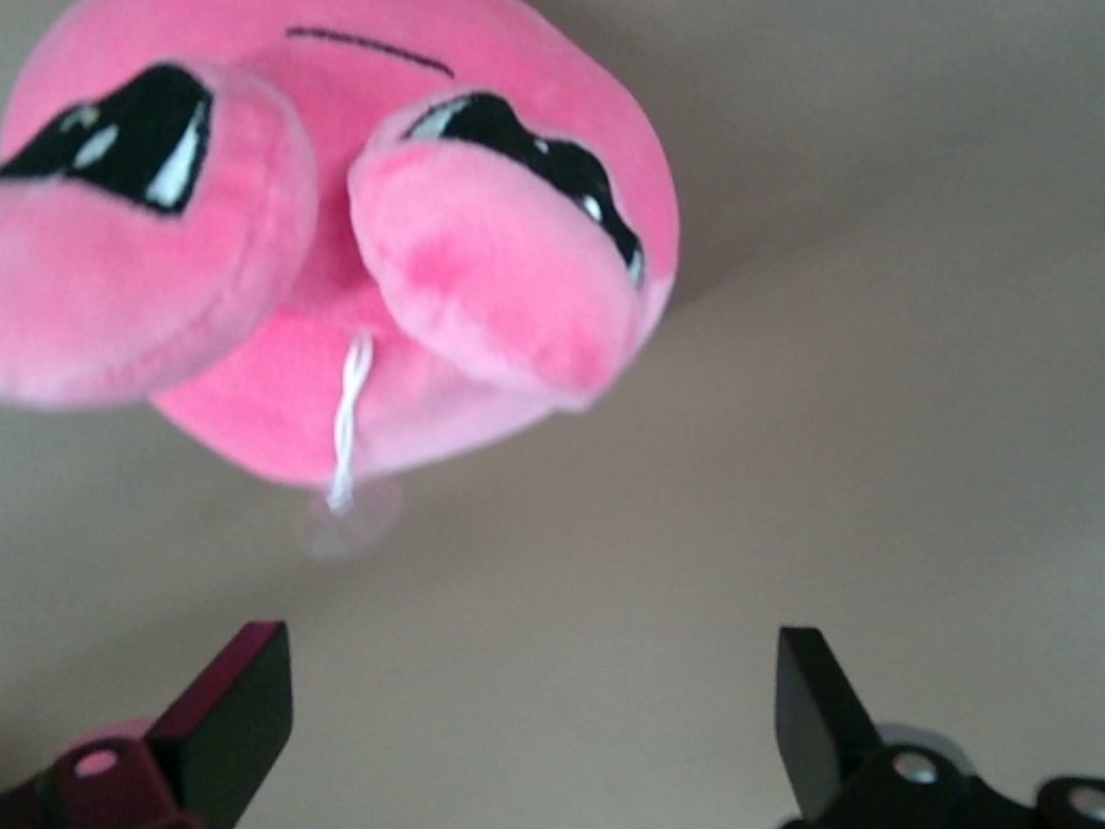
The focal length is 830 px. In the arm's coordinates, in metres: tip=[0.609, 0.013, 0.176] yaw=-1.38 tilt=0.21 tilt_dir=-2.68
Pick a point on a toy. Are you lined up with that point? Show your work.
Toy: at (315, 240)
Spot straight below the gripper: (539, 360)
Error right in the picture: about -0.037 m
Error up in the picture: about 0.081 m
Picture right, in the arm's axes = (cos(yaw), sin(yaw)) = (cos(-1.38), sin(-1.38)) = (0.190, -0.982)
Picture up, in the arm's axes = (-sin(yaw), cos(yaw)) = (0.982, 0.190)
Move = error right * picture right + error up * picture up = -0.037 * (0.190, -0.982) + 0.081 * (0.982, 0.190) = (0.073, 0.052) m
Goal = tip + move = (0.609, 0.013) + (0.073, 0.052) = (0.682, 0.065) m
Length of the move = sqrt(0.073^2 + 0.052^2) = 0.090 m
Lined up (within 0.02 m)? 0.090 >= 0.02, so no
